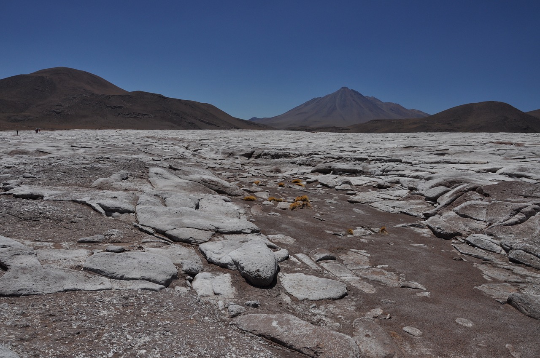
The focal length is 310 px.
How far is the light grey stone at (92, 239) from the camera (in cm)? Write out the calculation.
Edges: (78, 239), (104, 239)
True span ≈ 33.9 cm
Apparent span = 104 - 78 = 26 px
Distance = focal length * true span / apparent span = 310 * 33.9 / 26 = 404.2 cm
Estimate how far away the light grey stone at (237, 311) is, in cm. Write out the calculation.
Edges: (227, 311), (245, 311)
True span ≈ 17.0 cm
Apparent span = 245 - 227 = 18 px
Distance = focal length * true span / apparent span = 310 * 17.0 / 18 = 292.8 cm
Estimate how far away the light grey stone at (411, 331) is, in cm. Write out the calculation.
Edges: (403, 327), (421, 335)
True span ≈ 18.8 cm
Apparent span = sqrt((421 - 403)^2 + (335 - 327)^2) = 20 px
Distance = focal length * true span / apparent span = 310 * 18.8 / 20 = 291.4 cm
